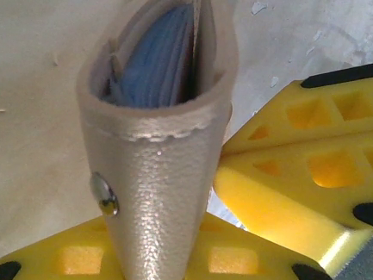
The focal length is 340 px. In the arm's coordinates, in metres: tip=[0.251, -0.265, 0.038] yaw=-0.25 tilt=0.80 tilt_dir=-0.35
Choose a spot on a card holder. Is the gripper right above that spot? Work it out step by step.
Card holder: at (156, 145)
Going straight down, the gripper lands at: (94, 179)
Gap right in the picture: about -0.020 m (measured in the arm's xy plane; from this camera angle, the point appears right of the landing spot)
Gap up in the picture: about 0.049 m
Picture right, in the arm's axes = (cos(yaw), sin(yaw)) = (cos(-0.25), sin(-0.25)) = (0.969, -0.247)
Picture up, in the arm's axes = (-sin(yaw), cos(yaw)) = (0.247, 0.969)
Move = gap right * picture right + gap up * picture up = -0.020 * (0.969, -0.247) + 0.049 * (0.247, 0.969) = (-0.007, 0.052) m
New position = tip + move = (0.251, -0.265) + (-0.007, 0.052) = (0.244, -0.213) m
Length of the move = sqrt((-0.007)^2 + 0.052^2) = 0.052 m
Lined up (within 0.02 m)? 0.052 >= 0.02, so no
